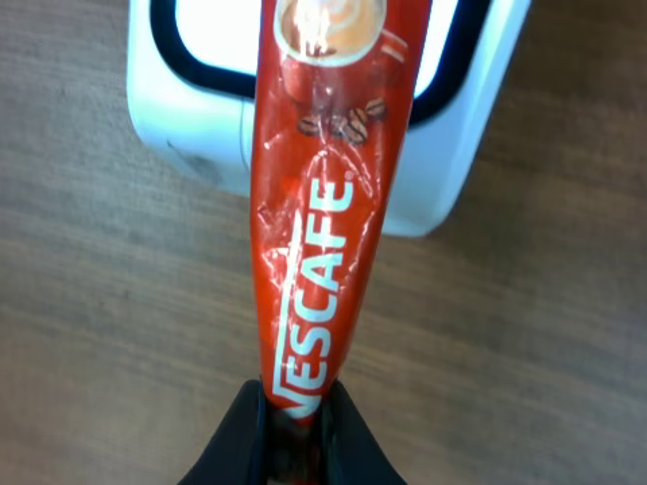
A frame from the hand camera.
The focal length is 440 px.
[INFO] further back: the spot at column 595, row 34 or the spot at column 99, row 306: spot at column 99, row 306
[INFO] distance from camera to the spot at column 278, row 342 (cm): 7
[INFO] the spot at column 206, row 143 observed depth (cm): 11
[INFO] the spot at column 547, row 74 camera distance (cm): 15
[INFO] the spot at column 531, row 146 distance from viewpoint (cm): 16
